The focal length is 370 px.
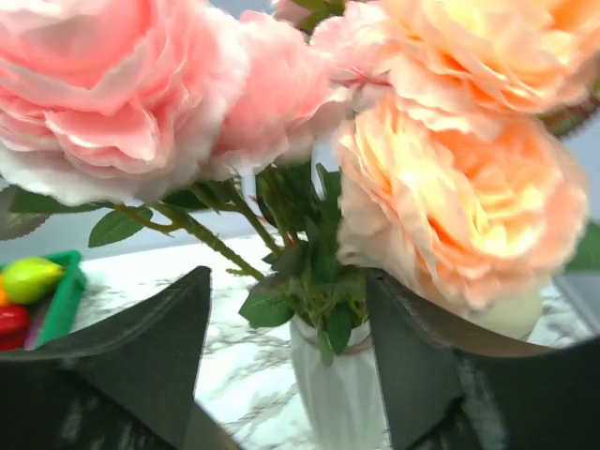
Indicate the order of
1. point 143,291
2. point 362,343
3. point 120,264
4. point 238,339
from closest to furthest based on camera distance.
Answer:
point 362,343, point 238,339, point 143,291, point 120,264

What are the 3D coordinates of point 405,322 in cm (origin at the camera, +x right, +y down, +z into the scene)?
(2.6, 2.4, 9.2)

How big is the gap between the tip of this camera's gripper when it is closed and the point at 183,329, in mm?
49

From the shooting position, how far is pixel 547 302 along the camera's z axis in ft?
1.624

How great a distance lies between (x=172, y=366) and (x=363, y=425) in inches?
10.31

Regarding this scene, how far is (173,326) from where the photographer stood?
0.105 meters

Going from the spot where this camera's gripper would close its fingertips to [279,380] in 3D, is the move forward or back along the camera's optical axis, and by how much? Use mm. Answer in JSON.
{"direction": "forward", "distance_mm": 310}

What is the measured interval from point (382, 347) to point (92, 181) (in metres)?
0.103

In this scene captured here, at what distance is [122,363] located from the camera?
76mm

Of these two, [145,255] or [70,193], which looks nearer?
[70,193]

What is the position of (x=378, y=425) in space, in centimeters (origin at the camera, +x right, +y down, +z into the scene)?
(6.9, 18.2, 33.5)

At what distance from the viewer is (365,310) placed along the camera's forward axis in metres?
0.228

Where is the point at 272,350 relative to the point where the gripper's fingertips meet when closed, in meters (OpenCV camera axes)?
(-0.034, 0.145, 0.343)

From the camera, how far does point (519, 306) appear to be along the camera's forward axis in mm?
362

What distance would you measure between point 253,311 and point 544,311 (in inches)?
16.99

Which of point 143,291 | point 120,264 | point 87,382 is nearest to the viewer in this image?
point 87,382

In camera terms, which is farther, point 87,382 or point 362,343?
point 362,343

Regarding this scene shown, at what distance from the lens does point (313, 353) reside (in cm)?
25.5

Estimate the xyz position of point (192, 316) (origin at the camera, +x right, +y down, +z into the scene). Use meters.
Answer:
(-0.037, 0.030, 0.123)

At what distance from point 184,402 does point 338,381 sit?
0.168 metres

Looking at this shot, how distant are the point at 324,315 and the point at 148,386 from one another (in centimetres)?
14.2

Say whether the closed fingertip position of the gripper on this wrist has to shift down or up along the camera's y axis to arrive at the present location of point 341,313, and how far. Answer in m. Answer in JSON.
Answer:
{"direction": "down", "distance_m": 0.033}

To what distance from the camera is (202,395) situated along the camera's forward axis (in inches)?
17.99

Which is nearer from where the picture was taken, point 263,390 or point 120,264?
point 263,390

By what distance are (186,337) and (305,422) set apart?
360 mm

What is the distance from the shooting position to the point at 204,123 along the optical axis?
0.112m

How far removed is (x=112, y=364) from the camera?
72 millimetres
